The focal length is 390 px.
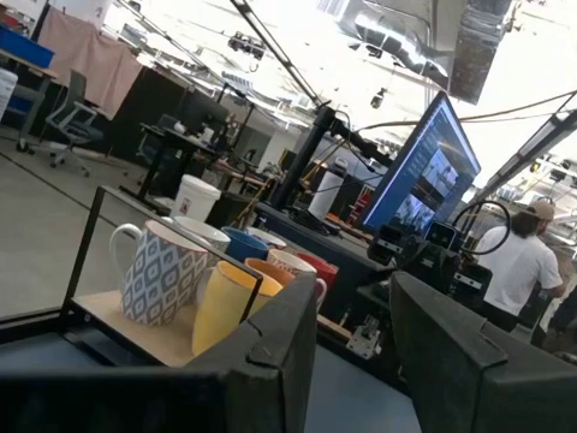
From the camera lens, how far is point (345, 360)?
725 millimetres

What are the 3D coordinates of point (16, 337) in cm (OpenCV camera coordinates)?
(-28.1, 12.5, 42.2)

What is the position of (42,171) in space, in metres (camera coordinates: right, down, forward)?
(-2.551, -0.470, 4.250)

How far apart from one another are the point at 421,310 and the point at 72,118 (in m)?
4.989

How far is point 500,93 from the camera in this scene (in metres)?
3.828

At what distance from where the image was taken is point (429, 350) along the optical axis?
0.248 feet

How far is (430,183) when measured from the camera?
121.3 cm

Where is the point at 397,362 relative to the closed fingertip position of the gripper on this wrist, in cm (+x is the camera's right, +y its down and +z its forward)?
(19.1, 26.1, 62.3)

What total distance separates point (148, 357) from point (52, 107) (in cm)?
476.1

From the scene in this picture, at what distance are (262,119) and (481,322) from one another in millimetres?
5209

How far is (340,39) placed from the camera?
4.121 m

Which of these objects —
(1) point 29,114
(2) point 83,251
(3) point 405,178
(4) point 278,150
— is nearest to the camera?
(2) point 83,251

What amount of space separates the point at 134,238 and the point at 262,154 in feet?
15.228

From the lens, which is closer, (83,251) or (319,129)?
(83,251)

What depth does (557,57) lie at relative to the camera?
9.943 feet

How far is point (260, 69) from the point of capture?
5.076 meters

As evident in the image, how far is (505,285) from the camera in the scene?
2.337 m

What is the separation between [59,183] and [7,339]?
4204 mm

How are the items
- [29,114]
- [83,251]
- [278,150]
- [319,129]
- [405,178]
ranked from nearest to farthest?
[83,251] < [405,178] < [319,129] < [29,114] < [278,150]

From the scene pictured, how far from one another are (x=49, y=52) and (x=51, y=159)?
151.7 centimetres

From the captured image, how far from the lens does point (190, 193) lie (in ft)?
10.963

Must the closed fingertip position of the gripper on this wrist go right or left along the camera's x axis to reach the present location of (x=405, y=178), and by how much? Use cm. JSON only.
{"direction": "right", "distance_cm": 31.8}

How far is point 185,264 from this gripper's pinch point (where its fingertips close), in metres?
0.373

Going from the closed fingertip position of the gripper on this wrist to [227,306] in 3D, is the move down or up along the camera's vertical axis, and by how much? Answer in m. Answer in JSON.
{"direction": "down", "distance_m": 0.074}

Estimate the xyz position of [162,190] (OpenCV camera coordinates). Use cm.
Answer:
(-138.5, -28.7, 445.4)

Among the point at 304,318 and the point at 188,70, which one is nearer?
the point at 304,318

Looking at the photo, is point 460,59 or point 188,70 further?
point 188,70
